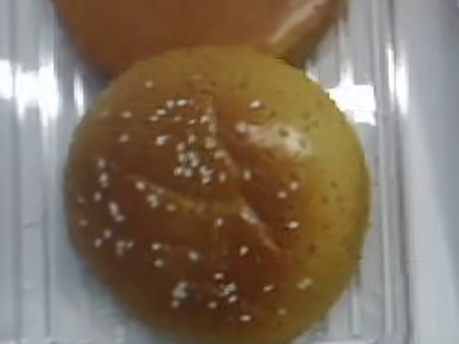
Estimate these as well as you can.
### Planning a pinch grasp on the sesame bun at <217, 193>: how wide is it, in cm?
8.9 cm

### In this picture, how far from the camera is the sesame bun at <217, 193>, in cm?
25.1 cm

